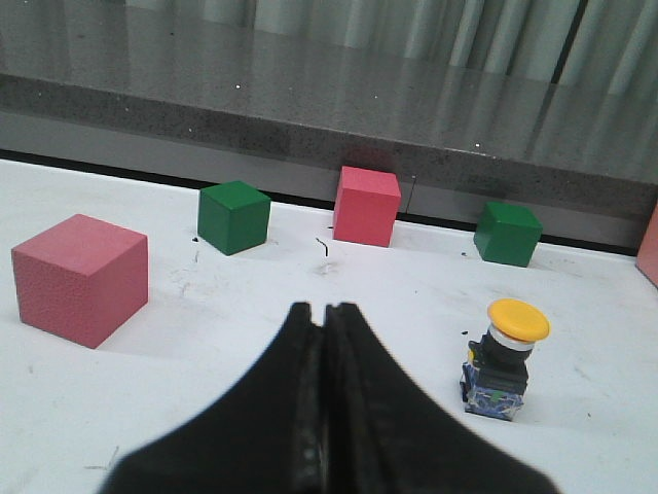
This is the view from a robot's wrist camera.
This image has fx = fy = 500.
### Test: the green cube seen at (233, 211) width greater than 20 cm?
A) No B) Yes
A

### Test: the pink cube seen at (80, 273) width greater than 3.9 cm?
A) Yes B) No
A

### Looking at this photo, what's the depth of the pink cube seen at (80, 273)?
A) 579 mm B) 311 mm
B

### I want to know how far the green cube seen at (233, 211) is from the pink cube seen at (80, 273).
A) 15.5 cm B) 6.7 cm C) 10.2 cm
A

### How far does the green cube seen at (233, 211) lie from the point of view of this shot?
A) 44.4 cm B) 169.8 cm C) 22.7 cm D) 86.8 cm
A

